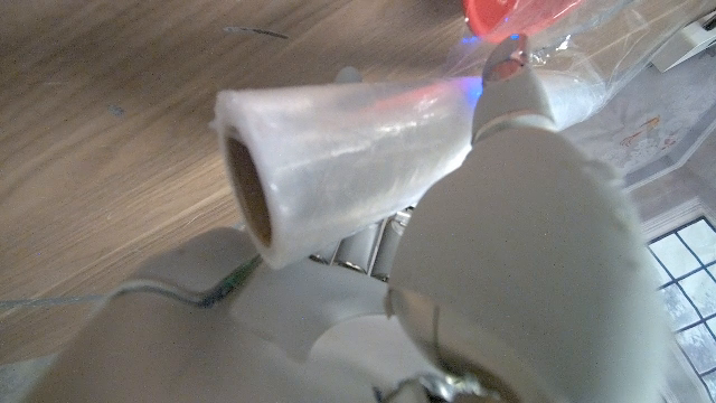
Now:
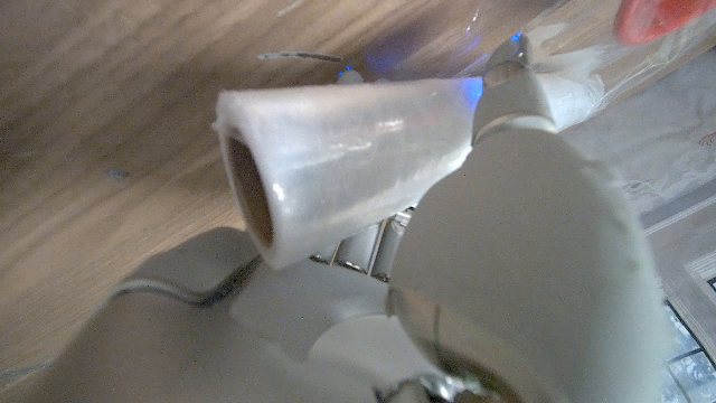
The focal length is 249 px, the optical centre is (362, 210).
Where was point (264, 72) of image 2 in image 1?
[229, 40]
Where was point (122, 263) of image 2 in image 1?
[111, 197]
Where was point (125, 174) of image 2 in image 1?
[121, 110]
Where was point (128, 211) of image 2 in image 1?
[120, 144]
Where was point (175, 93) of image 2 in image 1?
[162, 49]
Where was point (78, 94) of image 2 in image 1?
[95, 41]
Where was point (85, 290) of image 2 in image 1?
[77, 220]
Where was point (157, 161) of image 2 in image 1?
[146, 103]
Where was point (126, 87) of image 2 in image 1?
[128, 40]
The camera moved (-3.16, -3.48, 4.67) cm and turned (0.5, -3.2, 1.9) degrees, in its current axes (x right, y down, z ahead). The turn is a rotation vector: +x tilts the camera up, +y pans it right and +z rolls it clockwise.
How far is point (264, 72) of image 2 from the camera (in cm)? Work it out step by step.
Match in image 1: (229, 40)
Lens distortion: small, but non-square pixels can throw off triangulation
Depth ≈ 10.6 cm
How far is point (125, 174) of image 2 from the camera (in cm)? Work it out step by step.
Match in image 1: (121, 110)
Lens distortion: small, but non-square pixels can throw off triangulation
Depth ≈ 11.4 cm
